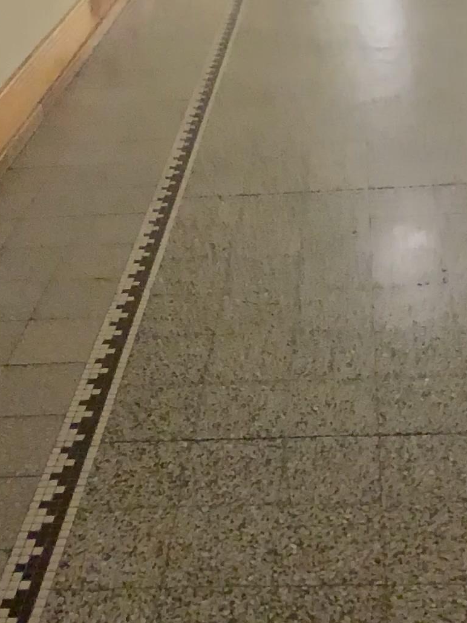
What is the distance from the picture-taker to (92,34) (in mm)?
4628

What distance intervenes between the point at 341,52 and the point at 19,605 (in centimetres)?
298

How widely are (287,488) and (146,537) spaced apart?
0.29 m

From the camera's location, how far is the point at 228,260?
2677 mm

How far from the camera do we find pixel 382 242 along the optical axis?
8.75 ft

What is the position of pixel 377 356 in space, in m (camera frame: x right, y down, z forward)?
(0.34, 0.10, 2.21)

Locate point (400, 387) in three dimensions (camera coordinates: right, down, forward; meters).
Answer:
(0.37, 0.17, 2.10)

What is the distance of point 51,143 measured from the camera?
3.56m

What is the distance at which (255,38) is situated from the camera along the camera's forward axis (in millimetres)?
4348

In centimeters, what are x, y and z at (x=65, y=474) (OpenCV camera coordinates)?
(-35, 33, 200)

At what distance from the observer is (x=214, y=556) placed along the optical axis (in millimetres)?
1757

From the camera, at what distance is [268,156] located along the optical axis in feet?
10.6

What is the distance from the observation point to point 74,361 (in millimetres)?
2338

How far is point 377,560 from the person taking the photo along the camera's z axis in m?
1.69
